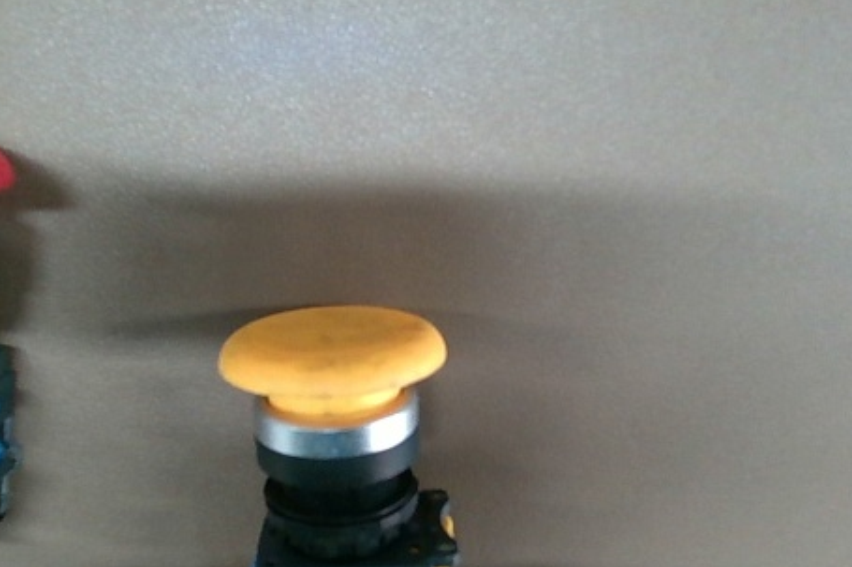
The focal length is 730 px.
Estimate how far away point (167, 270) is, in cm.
13.8
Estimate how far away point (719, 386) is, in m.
0.149
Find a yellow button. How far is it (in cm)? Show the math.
Location: (321, 362)
Opposite edges: (220, 362), (442, 362)
Size in the image = 442 - 220 = 222 px
Real size ~ 3.7 cm
Distance from the camera = focal length * real size / size in the image = 730 * 3.7 / 222 = 12.2 cm
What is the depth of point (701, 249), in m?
0.140
